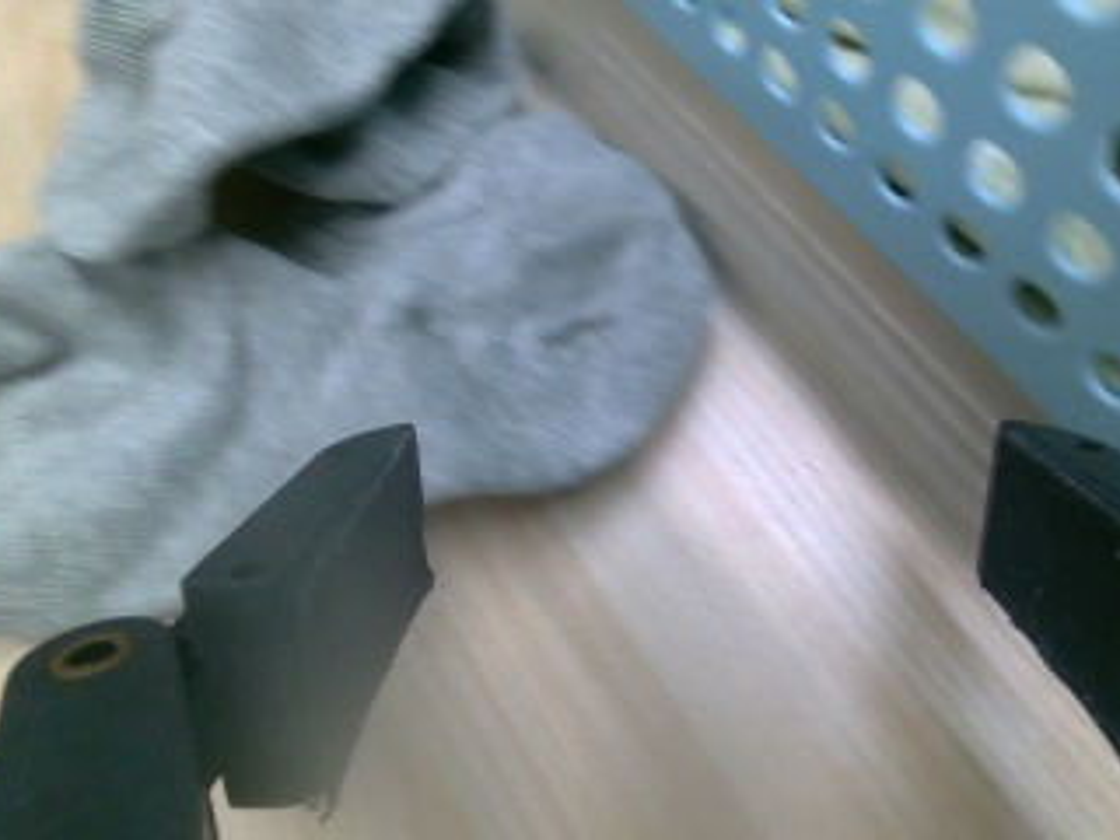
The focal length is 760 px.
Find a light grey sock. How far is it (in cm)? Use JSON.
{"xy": [334, 96], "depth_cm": 13.1}
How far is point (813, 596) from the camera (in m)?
0.119
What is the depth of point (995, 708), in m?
0.110
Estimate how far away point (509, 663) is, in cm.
11.9
